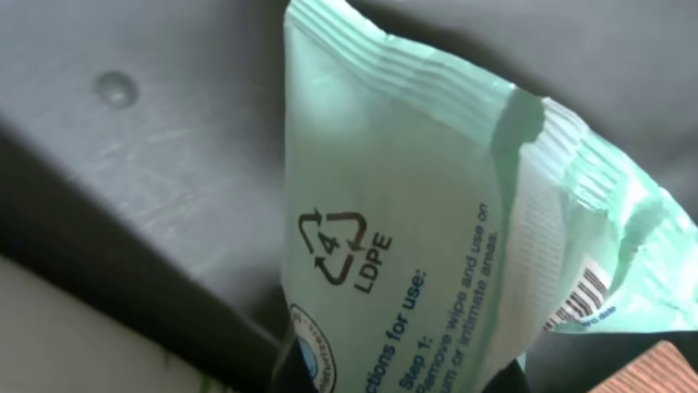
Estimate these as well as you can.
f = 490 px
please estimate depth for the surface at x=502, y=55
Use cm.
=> 8.6 cm
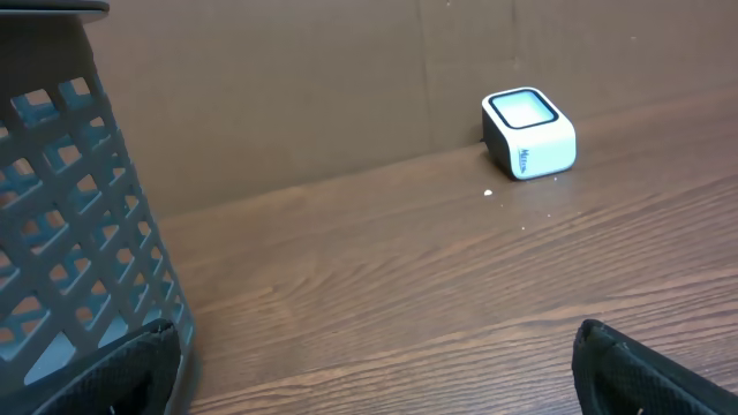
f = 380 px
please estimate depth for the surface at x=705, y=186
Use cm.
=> 41.1 cm
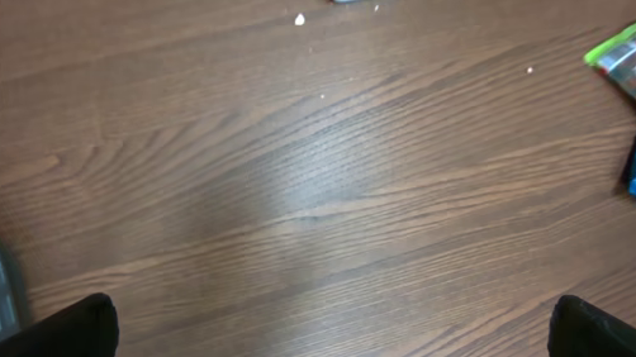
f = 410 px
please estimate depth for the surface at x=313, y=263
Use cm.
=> 43.7 cm
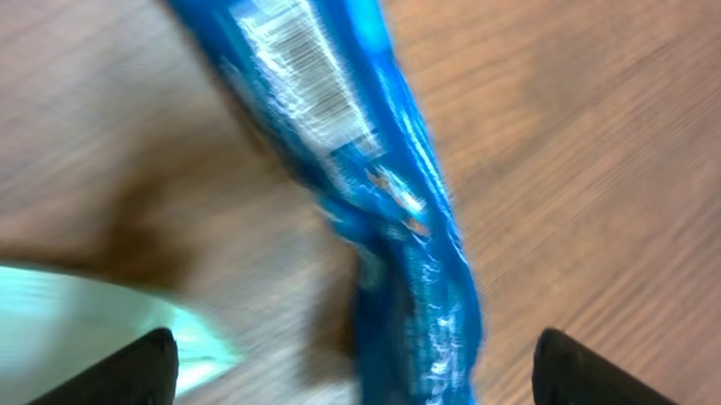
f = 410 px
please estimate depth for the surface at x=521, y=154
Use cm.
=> 16.8 cm
